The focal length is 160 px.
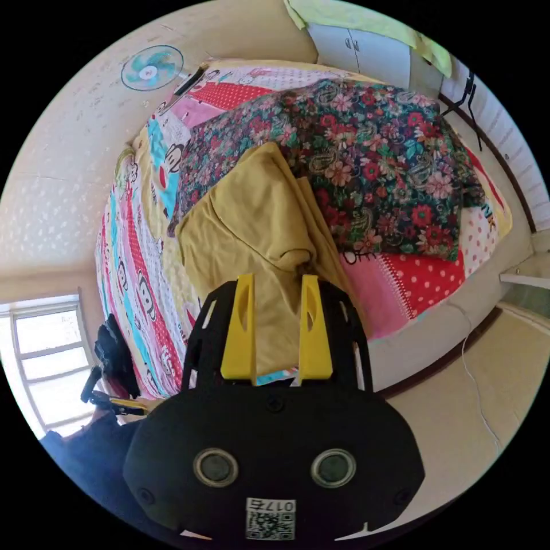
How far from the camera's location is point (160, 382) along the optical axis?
0.416 metres

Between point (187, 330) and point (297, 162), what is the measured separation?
0.371 m

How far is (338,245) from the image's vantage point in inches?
6.51

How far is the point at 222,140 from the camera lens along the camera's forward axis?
0.207m

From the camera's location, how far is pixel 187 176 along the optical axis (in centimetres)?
26.2

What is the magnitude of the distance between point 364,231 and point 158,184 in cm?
53.4

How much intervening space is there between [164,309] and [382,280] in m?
0.464

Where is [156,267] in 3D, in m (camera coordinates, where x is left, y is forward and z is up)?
(0.313, 0.366, 0.034)

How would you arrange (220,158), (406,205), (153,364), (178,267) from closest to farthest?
(406,205)
(220,158)
(178,267)
(153,364)

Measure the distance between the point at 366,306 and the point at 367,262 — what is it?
0.160 ft

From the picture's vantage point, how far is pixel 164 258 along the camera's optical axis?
0.341 metres

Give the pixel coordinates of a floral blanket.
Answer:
[378,148]

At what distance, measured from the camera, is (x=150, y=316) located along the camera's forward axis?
0.414 metres

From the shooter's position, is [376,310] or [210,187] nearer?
[376,310]

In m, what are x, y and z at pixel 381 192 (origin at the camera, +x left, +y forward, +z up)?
(-0.113, 0.130, 0.090)

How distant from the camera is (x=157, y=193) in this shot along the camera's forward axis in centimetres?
35.3

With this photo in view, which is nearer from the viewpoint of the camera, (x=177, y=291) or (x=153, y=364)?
(x=177, y=291)

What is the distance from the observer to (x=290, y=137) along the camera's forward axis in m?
0.152
